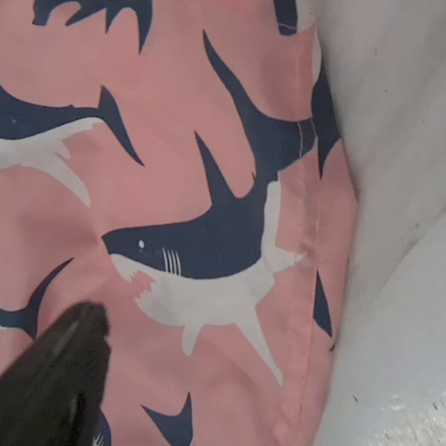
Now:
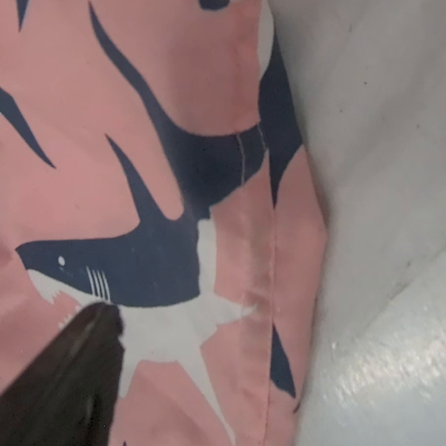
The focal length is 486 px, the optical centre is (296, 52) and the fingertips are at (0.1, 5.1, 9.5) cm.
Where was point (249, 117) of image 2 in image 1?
[307, 111]
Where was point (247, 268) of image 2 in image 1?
[300, 222]
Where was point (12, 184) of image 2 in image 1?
[105, 181]
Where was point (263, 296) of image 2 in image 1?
[310, 246]
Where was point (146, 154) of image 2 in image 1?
[226, 144]
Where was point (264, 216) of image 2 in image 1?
[314, 184]
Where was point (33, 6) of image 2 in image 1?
[152, 36]
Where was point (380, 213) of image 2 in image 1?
[396, 186]
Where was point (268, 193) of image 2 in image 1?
[317, 167]
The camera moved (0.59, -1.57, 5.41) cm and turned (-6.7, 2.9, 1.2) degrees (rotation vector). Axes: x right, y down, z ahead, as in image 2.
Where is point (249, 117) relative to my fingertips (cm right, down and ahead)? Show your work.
Same point in image 1: (307, 111)
Lens distortion: small
Corrected for the turn = (307, 111) rotated by (6.7, -2.9, -1.2) degrees = (283, 54)
Disparity in y = 54 - 117 = -63 px
Pixels from centre = 54 - 52 = 2 px
Depth = (focal length · move down - pixels from centre · move ahead) / disparity = (486 · (-1.57) - 2 · 5.41) / (-63) = (-763.02 - 10.82) / (-63) = -773.84 / (-63) = 12.3 cm
Right of the camera = (x - centre x) · depth / focal length = (249 - 296) · 12.3 / 486 = -1.2 cm
Down from the camera = (y - centre y) · depth / focal length = (117 - 52) · 12.3 / 486 = 1.6 cm
Offset = (right, down, depth) - fingertips = (-1.2, 1.6, 12.3) - (0.1, 5.1, 9.5) = (-1.3, -3.5, 2.8) cm
Would closing now pinch that exact spot? no
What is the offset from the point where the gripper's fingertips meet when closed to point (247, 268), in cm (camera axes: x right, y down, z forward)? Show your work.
Same point in image 1: (300, 222)
Lens distortion: small
Corrected for the turn = (300, 222) rotated by (6.7, -2.9, -1.2) degrees = (278, 161)
Disparity in y = 161 - 268 = -107 px
Pixels from centre = 161 - 52 = 109 px
Depth = (focal length · move down - pixels from centre · move ahead) / disparity = (486 · (-1.57) - 109 · 5.41) / (-107) = (-763.02 - 589.69) / (-107) = -1352.71 / (-107) = 12.6 cm
Right of the camera ≈ -1.3 cm
Down from the camera ≈ 5.2 cm
Offset = (right, down, depth) - fingertips = (-1.3, 5.2, 12.6) - (0.1, 5.1, 9.5) = (-1.4, 0.1, 3.1) cm
Would closing now pinch that exact spot? no
